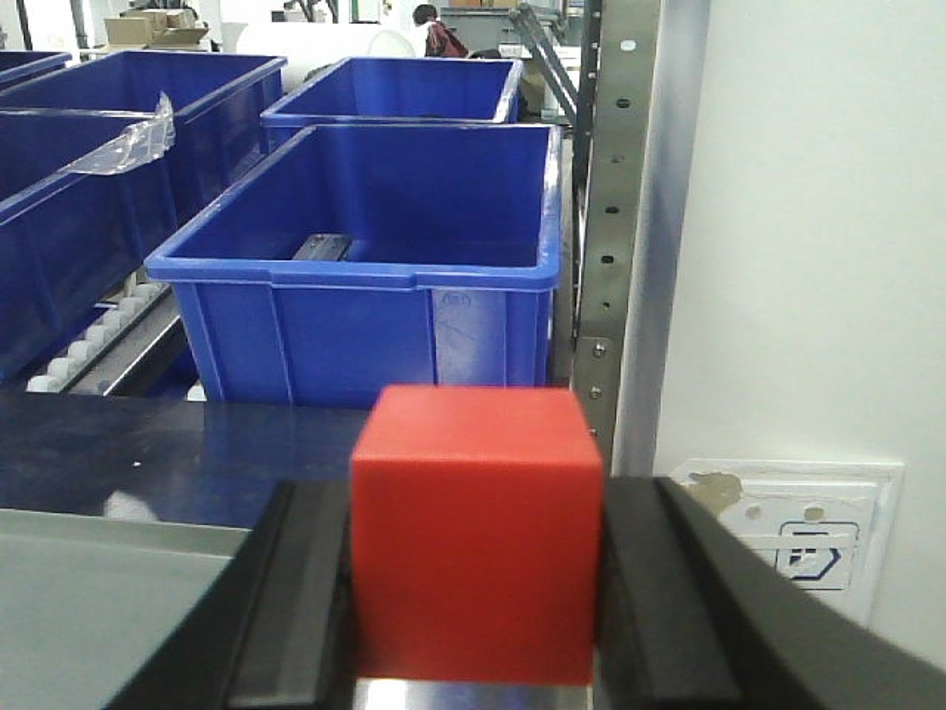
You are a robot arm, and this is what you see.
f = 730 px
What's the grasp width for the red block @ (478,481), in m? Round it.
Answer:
About 0.03 m, judging by the image.
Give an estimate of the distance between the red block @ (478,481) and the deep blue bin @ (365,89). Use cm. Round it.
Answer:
The distance is about 142 cm.
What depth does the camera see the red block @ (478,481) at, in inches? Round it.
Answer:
4 in, roughly.
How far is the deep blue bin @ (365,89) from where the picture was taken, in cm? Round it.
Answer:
The camera is 141 cm from the deep blue bin @ (365,89).
